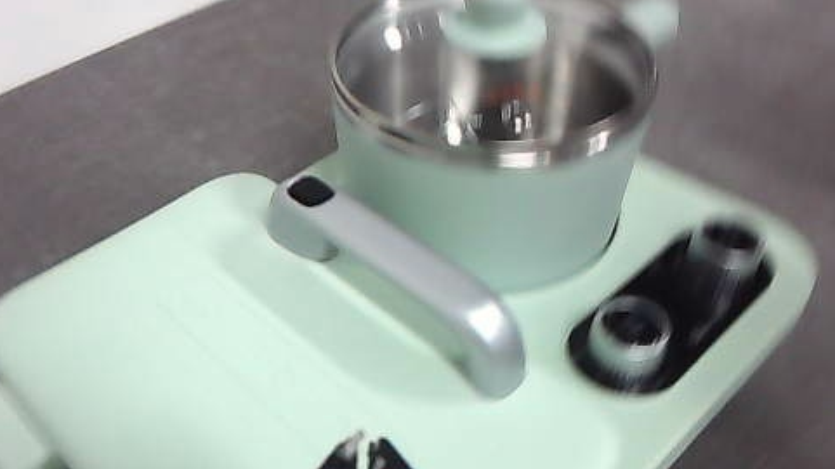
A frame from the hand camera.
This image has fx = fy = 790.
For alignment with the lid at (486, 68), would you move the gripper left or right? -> right
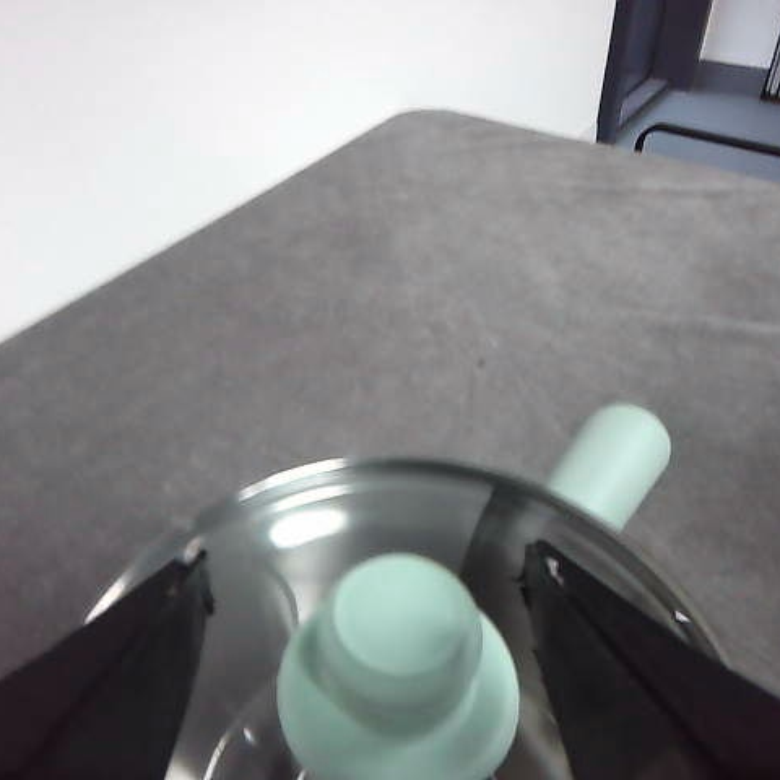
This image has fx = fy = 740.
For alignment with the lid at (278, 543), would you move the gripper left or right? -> left
